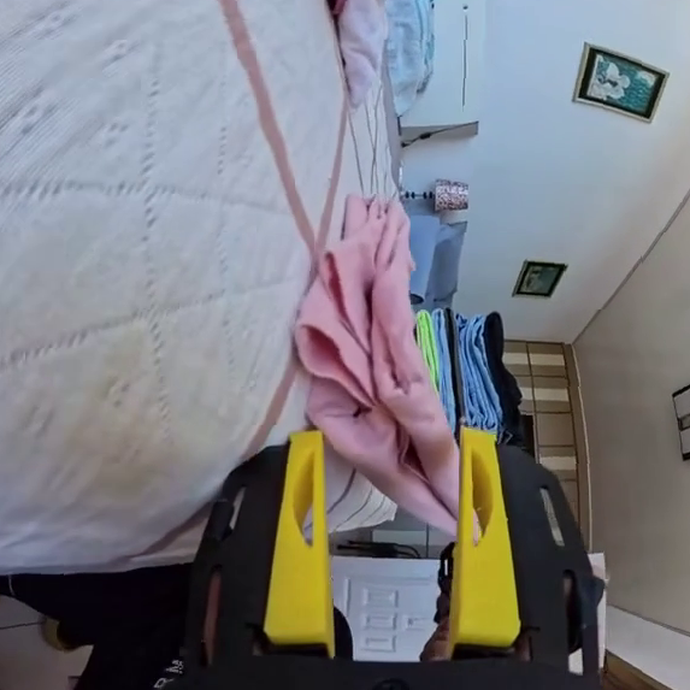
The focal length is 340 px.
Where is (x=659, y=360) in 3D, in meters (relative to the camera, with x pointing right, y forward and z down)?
(2.488, 1.996, -0.055)

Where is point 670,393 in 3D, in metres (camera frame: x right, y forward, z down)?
(2.464, 1.823, 0.185)

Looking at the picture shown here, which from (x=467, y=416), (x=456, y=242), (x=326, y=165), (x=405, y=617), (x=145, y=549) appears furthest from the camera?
(x=456, y=242)

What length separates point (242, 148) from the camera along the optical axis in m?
0.091

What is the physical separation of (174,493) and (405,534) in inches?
138.77

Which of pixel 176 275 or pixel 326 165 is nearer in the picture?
pixel 176 275

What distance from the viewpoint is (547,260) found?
2598 millimetres

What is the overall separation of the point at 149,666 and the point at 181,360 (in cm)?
22.6

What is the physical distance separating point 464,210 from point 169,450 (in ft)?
8.164

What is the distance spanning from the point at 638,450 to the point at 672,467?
1.513ft

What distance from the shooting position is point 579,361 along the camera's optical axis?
3318mm

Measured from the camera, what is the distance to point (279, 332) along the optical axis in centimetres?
12.2

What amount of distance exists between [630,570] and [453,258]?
3057 mm

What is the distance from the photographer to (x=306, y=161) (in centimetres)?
14.3

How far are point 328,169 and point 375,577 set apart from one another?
2.161m

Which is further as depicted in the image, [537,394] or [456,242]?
[537,394]

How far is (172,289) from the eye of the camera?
7.2 cm

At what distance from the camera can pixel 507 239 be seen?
2.497m

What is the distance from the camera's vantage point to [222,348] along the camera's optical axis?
92 millimetres

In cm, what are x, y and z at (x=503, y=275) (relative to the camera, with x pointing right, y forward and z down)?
(139.0, 284.9, -68.2)

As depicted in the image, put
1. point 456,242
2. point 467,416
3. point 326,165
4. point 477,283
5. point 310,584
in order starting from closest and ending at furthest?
point 310,584, point 326,165, point 467,416, point 456,242, point 477,283

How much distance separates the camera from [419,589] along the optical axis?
1628 millimetres
